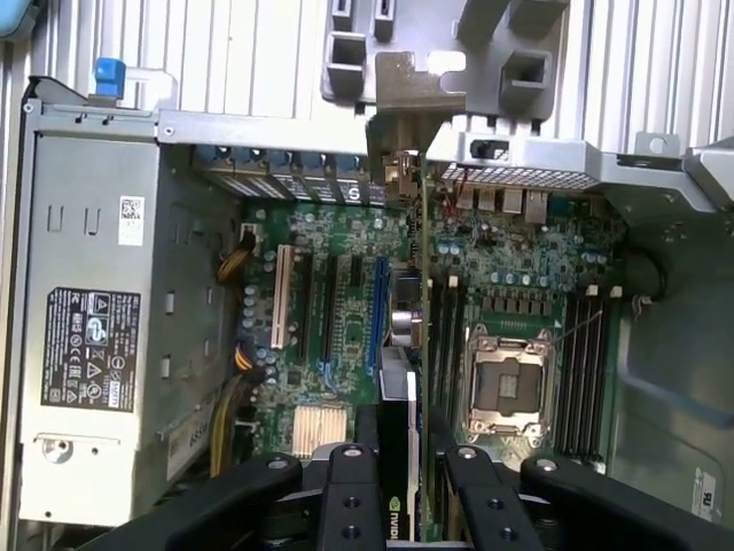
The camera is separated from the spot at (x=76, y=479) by 24.5 centimeters.
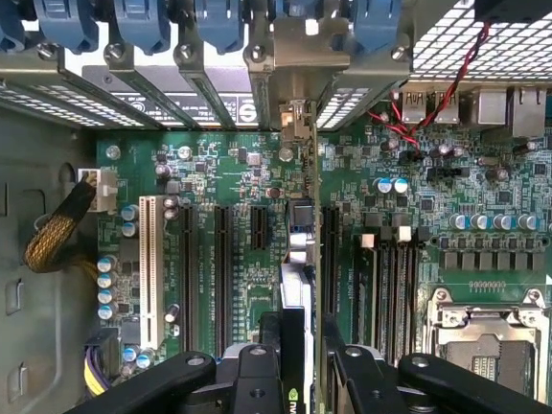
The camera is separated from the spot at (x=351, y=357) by 10.9 centimeters.
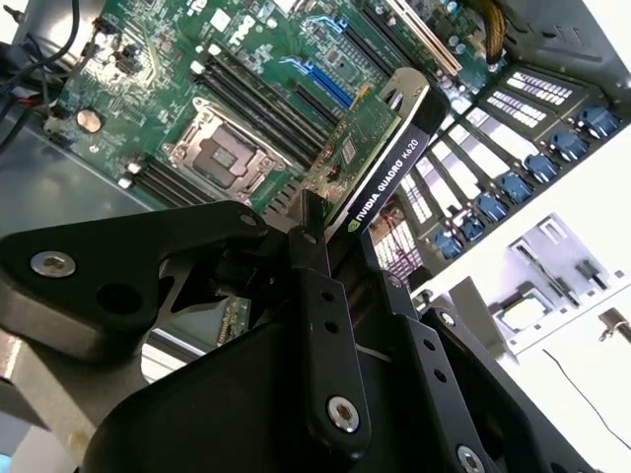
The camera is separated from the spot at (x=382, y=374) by 8.3 centimeters.
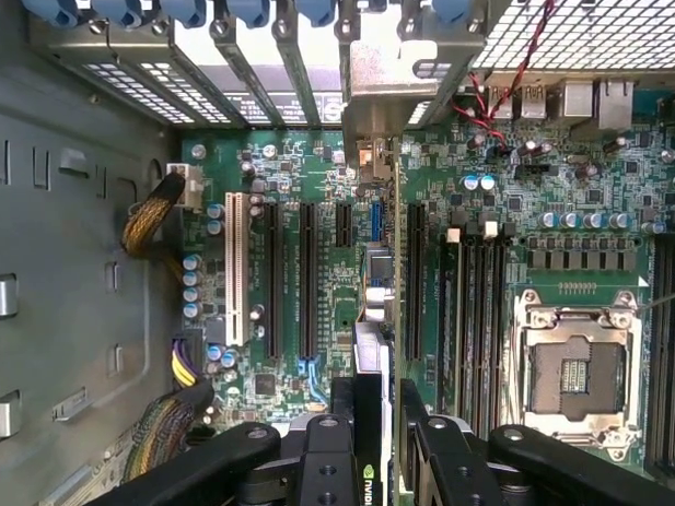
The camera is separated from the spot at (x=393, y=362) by 14.9 centimeters.
